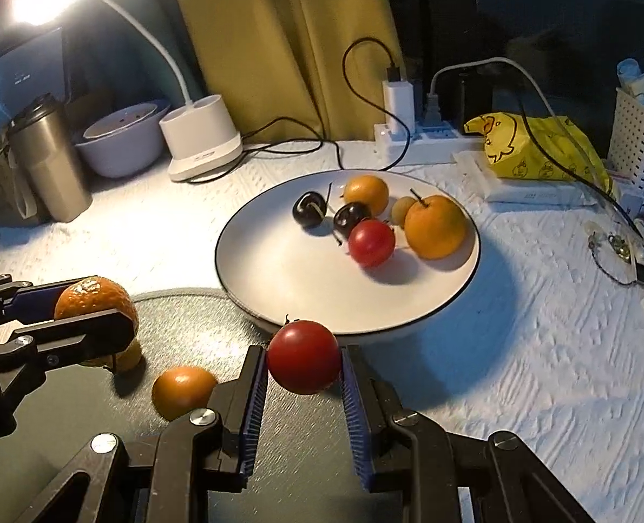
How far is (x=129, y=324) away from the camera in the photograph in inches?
4.74

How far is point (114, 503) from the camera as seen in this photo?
0.046 m

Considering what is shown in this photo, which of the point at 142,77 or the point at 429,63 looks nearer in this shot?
the point at 429,63

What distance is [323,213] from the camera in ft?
0.841

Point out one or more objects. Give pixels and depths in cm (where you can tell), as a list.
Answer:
- steel tumbler [47, 163]: 28.9 cm
- red cherry tomato [303, 356]: 11.0 cm
- mat [27, 461]
- white plate [307, 292]: 21.4 cm
- small orange fruit [183, 390]: 14.1 cm

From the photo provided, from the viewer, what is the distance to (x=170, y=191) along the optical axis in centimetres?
36.4

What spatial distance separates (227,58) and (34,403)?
420 mm

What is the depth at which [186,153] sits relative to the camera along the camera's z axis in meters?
0.398

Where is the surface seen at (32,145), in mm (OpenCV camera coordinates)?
(-339, -142, 265)

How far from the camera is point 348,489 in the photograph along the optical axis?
4.89 inches

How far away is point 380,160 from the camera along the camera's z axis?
35.7 centimetres

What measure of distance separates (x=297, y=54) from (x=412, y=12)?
0.550ft

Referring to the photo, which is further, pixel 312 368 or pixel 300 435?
pixel 300 435

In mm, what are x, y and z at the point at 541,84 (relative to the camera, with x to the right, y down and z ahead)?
(355, -282, 391)

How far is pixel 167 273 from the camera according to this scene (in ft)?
0.829

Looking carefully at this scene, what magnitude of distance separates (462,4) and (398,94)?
0.554ft

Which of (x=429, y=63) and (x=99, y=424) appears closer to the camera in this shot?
(x=99, y=424)

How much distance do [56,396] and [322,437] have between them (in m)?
0.188
